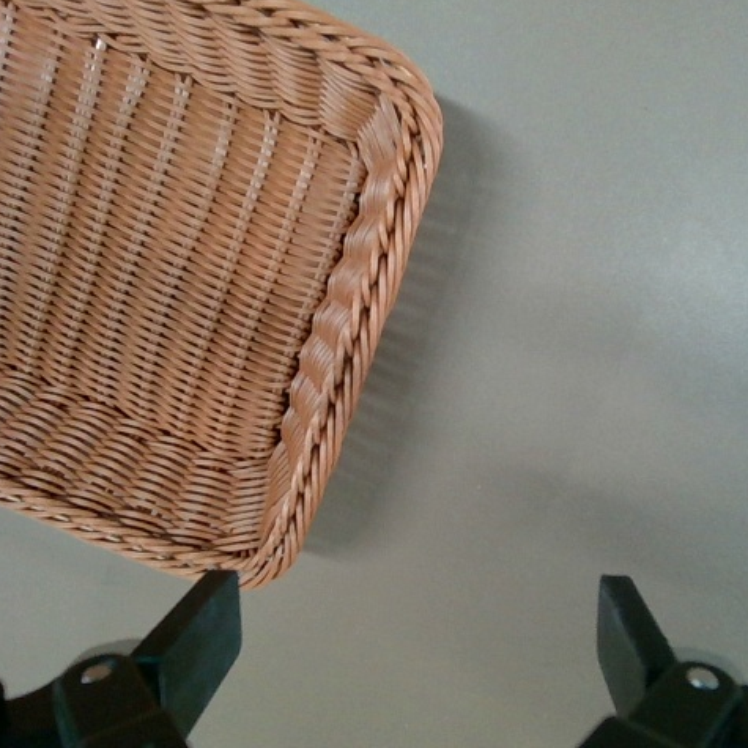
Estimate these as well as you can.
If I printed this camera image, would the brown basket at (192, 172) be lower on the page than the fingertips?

No

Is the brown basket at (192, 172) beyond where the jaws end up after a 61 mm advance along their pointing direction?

Yes

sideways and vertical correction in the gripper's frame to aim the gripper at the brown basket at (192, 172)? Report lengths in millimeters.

Left 116 mm, then up 148 mm

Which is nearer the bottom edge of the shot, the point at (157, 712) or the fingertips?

The point at (157, 712)

